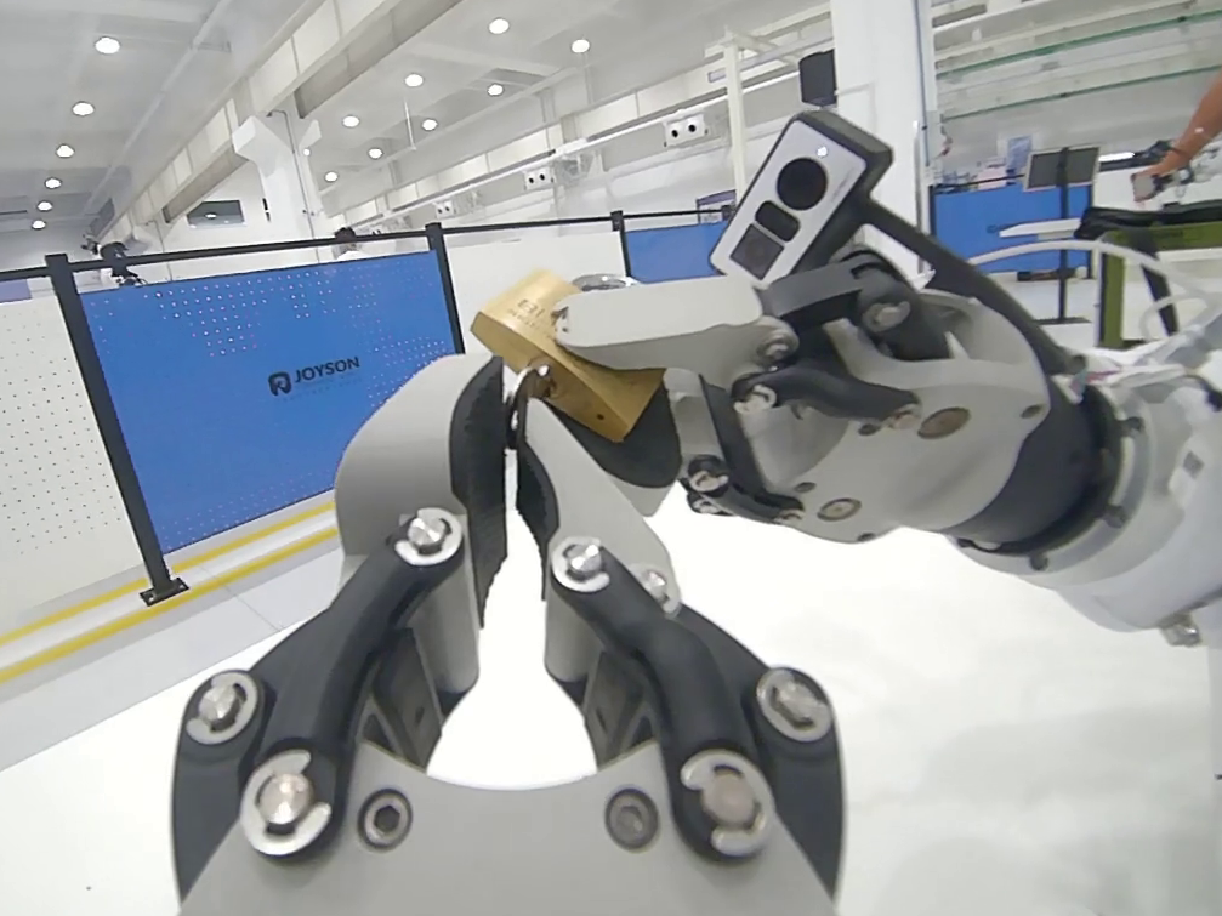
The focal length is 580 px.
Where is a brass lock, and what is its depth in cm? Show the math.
Location: (521, 324)
Edge pixels: (505, 292), (642, 415)
Apparent size = √((642 − 505)² + (415 − 292)²) = 184 px
Real size ≈ 4.7 cm
Depth = focal length × real size / apparent size = 580 × 4.7 / 184 = 14.8 cm
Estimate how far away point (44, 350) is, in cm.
168.4
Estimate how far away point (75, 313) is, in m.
1.732
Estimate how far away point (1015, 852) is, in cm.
23.9
